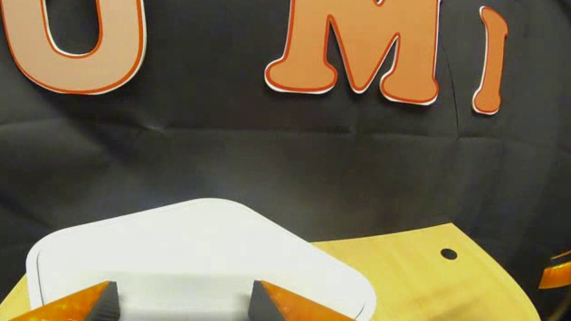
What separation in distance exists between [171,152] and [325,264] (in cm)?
35.0

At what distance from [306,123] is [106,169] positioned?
1.273ft

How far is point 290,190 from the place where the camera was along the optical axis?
0.589 metres

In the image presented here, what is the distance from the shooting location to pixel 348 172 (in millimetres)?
604

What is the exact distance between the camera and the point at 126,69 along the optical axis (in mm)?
372

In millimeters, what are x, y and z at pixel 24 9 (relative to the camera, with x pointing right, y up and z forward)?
(-394, 296, 266)

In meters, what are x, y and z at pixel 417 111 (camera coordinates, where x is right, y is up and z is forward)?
(0.293, 0.110, 0.573)

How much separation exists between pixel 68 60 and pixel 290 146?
425 millimetres

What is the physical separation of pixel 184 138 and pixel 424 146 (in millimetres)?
530

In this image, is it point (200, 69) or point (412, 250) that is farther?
point (412, 250)

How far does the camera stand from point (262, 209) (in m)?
0.601

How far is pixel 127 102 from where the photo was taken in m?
0.412

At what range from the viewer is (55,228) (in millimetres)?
509

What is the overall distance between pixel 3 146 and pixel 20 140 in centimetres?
4.7

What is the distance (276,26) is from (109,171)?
1.392 ft

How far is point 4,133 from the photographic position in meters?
0.349

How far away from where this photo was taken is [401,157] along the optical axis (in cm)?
62.4

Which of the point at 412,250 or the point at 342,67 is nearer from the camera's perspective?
the point at 342,67

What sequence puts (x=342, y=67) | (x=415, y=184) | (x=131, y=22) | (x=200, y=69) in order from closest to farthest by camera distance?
(x=131, y=22), (x=200, y=69), (x=342, y=67), (x=415, y=184)

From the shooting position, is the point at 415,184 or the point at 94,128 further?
the point at 415,184

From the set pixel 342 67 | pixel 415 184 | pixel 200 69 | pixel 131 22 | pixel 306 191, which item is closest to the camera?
pixel 131 22

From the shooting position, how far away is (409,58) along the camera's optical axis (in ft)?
1.649

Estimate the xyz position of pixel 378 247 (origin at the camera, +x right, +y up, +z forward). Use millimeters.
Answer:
(268, -255, 729)
